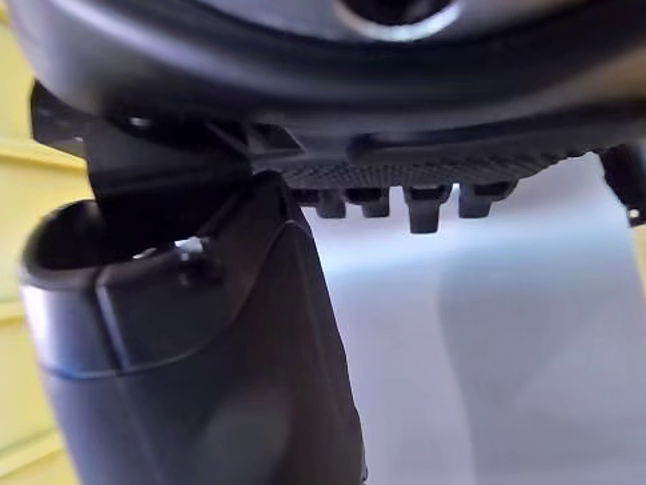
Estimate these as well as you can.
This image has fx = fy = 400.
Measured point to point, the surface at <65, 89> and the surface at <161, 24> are 2.3 cm apart.
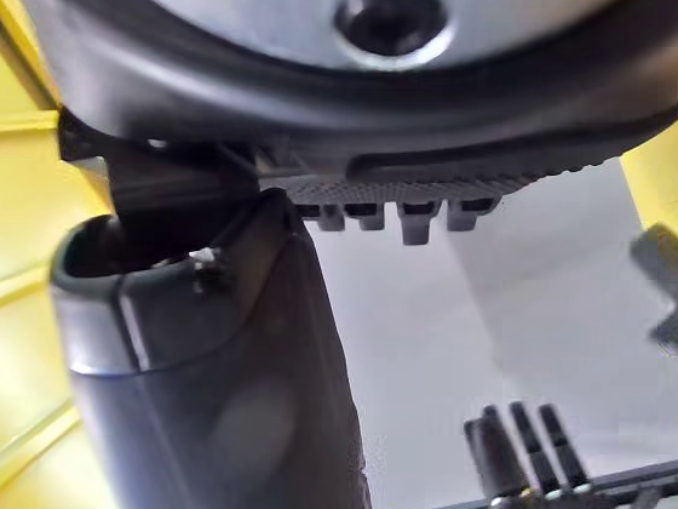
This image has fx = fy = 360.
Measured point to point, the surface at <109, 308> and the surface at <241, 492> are 3.7 cm apart.
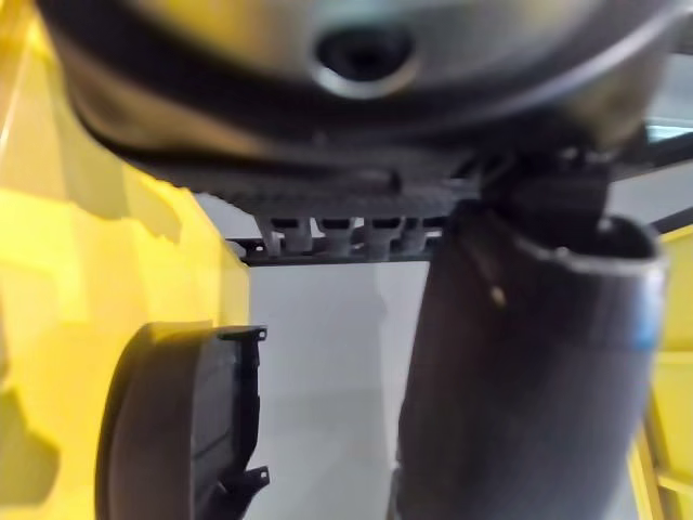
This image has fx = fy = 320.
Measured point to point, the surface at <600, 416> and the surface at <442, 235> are 3.9 cm apart.
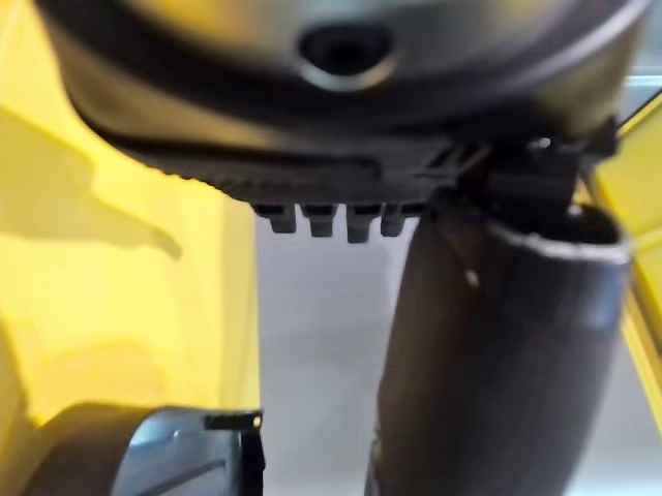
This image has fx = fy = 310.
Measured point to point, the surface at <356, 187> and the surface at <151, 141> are 3.7 cm apart.
